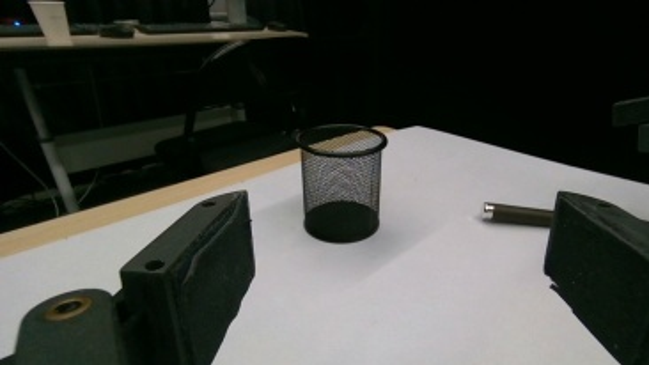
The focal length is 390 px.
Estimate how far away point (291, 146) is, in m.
1.266
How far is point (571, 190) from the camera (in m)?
0.530
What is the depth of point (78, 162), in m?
1.433
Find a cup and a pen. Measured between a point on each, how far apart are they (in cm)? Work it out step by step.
Cup: pixel (332, 213), depth ~ 38.1 cm
Pen: pixel (499, 213), depth ~ 43.4 cm
Gap across the image ~ 18.2 cm
Depth gap = 43.4 - 38.1 = 5.3 cm
Total distance = sqrt(gap across the image**2 + depth gap**2) = sqrt(18.2**2 + 5.3**2) = 19.0 cm
